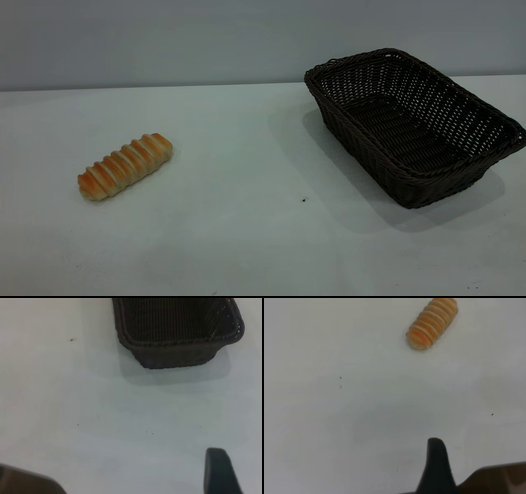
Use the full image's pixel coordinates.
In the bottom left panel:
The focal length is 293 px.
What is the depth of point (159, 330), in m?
0.562
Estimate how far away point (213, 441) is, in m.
0.463
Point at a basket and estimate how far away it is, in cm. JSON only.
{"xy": [173, 322], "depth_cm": 57.6}
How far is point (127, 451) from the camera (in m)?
0.444
